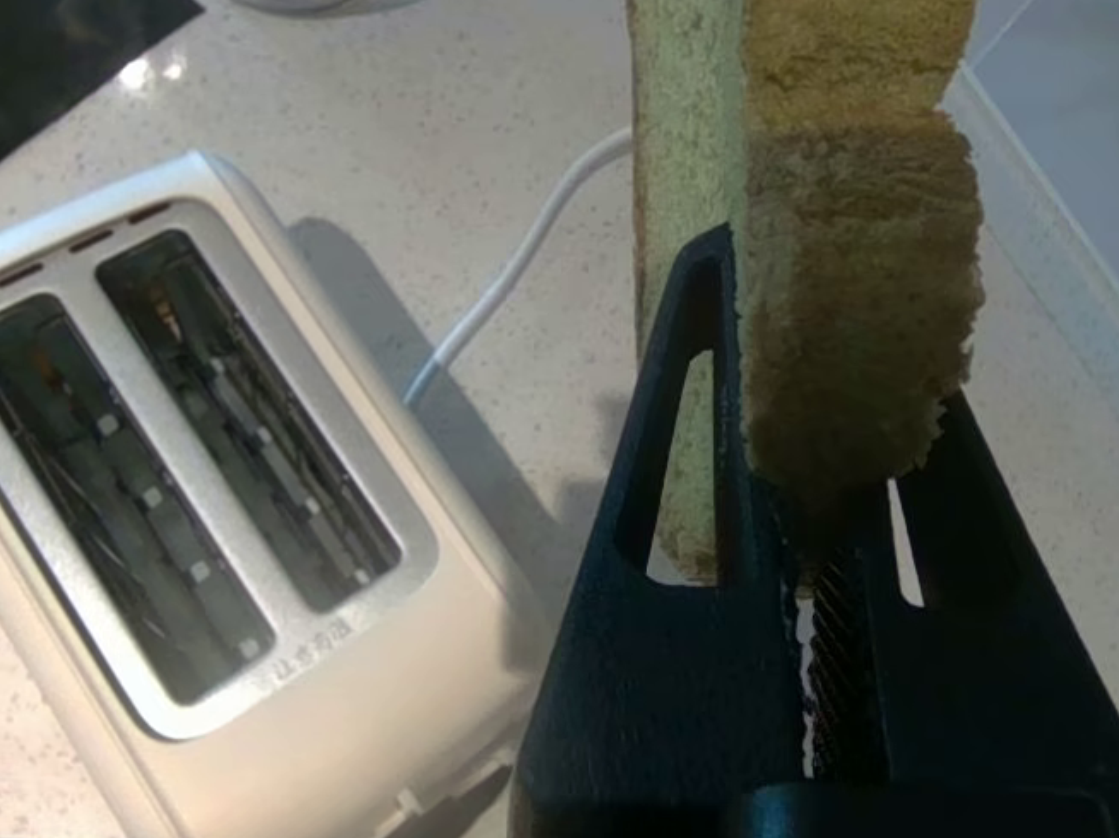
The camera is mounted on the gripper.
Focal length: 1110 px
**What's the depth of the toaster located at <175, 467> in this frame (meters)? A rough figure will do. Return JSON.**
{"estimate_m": 0.33}

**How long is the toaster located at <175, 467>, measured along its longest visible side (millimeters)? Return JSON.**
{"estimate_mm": 213}

